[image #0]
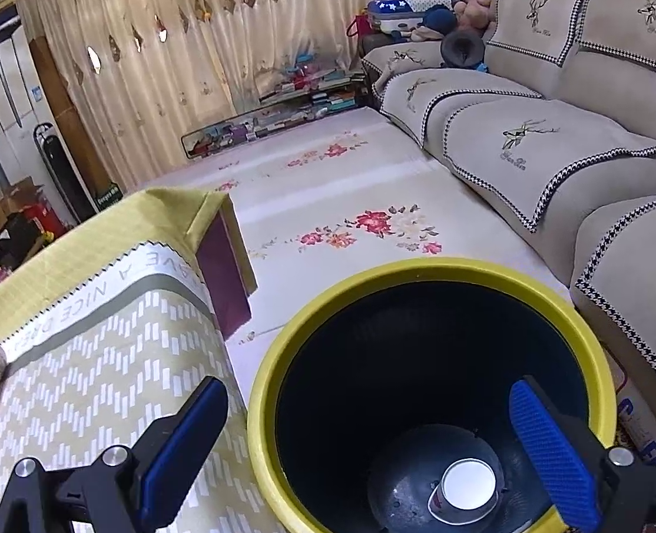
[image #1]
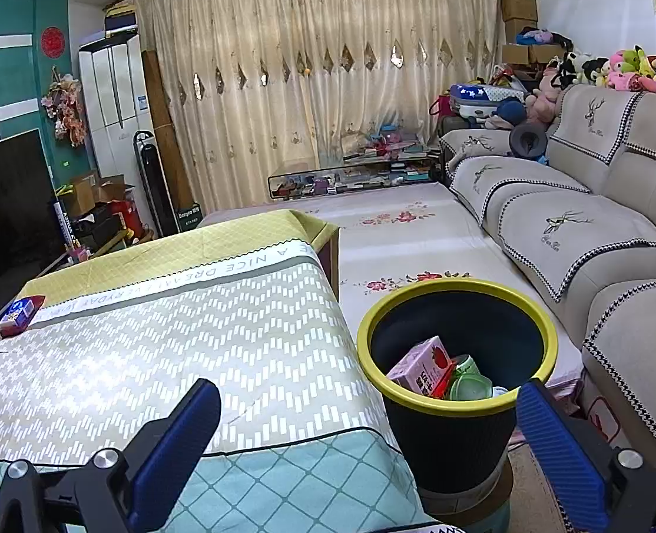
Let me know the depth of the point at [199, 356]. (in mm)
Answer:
360
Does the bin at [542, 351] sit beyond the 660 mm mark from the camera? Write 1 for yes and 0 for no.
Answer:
0
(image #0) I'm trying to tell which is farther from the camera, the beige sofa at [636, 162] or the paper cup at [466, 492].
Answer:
beige sofa
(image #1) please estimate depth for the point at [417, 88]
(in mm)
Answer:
2660
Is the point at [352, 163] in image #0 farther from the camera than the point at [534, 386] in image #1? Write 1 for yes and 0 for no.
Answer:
1
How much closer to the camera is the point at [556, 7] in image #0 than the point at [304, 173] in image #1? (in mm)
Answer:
1817
